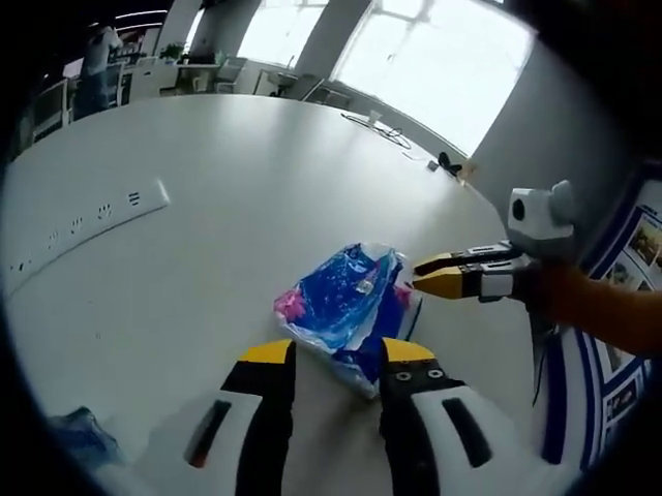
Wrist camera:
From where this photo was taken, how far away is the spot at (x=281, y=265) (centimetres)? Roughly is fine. 20 cm.
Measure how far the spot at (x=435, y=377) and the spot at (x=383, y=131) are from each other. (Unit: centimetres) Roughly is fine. 125 cm.
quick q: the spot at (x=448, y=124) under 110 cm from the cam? No.
